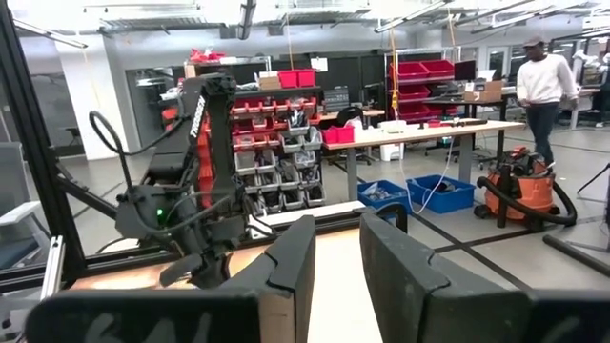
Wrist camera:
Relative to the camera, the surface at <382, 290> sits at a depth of 0.08 m.
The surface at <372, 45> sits 5.09 m from the camera.
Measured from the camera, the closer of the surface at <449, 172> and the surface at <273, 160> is the surface at <273, 160>.
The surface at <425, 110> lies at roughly 4.23 m from the camera.
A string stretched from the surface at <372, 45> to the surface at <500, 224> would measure 3.74 m.
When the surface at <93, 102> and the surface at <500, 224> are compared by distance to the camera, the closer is the surface at <500, 224>.
